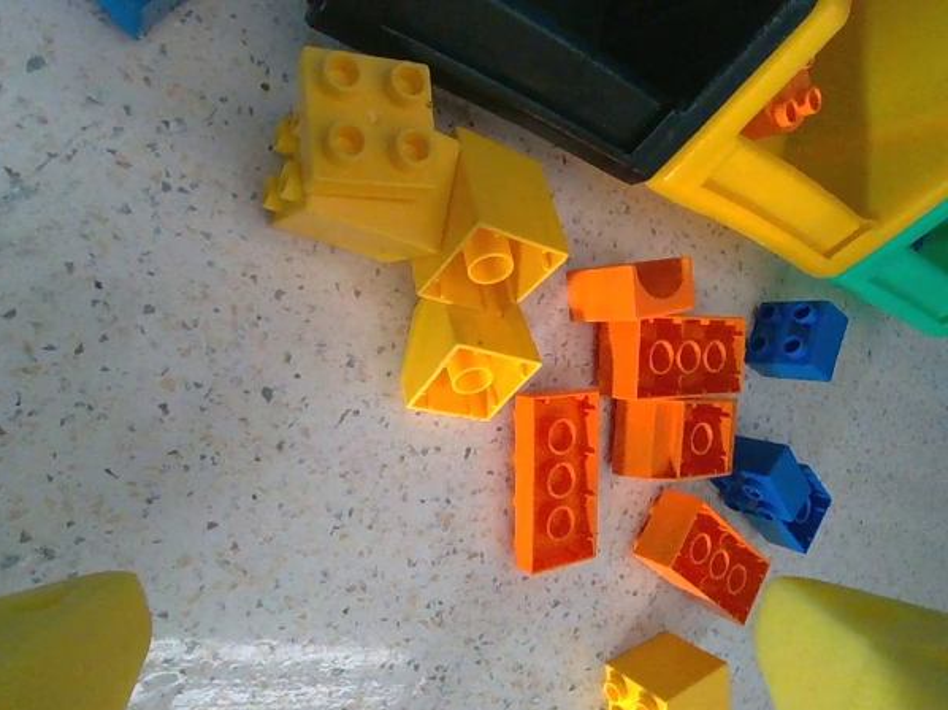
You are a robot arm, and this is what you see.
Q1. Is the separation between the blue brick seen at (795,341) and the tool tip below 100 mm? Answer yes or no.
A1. No

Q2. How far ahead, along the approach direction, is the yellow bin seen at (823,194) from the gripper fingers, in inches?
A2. 6.7 in

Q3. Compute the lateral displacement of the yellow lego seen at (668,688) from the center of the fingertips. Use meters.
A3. 0.087 m right

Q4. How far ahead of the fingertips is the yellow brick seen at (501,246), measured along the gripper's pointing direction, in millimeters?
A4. 101 mm

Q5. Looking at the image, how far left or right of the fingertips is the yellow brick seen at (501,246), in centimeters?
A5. 1.4 cm right

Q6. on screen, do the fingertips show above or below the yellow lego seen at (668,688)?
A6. Above

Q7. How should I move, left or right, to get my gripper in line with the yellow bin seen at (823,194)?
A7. Right

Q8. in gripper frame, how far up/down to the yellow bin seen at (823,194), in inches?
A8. 1.2 in up

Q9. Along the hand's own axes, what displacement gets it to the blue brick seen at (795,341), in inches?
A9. 6.0 in right, 1.4 in down and 7.3 in forward

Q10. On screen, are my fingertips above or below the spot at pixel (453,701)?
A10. Above

